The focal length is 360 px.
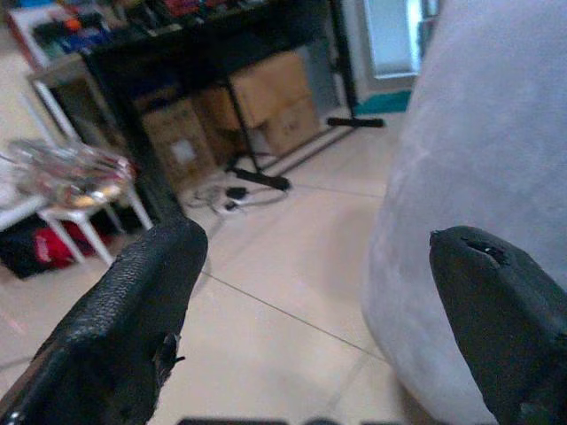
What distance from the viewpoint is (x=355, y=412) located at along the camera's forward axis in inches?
25.64

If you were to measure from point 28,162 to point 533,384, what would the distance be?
139.1cm

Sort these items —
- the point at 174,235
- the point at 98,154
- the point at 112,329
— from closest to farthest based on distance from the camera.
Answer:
the point at 112,329 → the point at 174,235 → the point at 98,154

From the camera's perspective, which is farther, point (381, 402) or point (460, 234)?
point (381, 402)

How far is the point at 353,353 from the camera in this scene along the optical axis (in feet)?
2.476

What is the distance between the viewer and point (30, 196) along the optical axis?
4.346ft

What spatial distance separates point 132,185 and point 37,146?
32.9 cm

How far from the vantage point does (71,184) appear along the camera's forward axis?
1126 mm

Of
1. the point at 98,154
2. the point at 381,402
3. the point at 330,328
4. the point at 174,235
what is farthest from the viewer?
the point at 98,154

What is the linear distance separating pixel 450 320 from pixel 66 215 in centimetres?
130.0

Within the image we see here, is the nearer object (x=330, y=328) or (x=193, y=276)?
(x=193, y=276)

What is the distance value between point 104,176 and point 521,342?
1.289m

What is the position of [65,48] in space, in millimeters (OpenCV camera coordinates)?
(-817, -597, 1316)

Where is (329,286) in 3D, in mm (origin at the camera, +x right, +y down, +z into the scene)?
(103, 190, 918)

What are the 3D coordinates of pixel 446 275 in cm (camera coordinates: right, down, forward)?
(4.1, 1.7, 9.3)

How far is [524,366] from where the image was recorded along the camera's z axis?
0.064m

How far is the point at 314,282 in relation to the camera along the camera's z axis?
94.2 centimetres

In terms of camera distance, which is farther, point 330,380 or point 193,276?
point 330,380

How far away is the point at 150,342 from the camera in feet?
0.227

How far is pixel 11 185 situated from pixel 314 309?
119.5 centimetres

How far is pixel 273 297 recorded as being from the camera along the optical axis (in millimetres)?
931

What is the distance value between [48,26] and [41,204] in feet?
2.177

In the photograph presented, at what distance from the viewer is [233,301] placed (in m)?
0.958
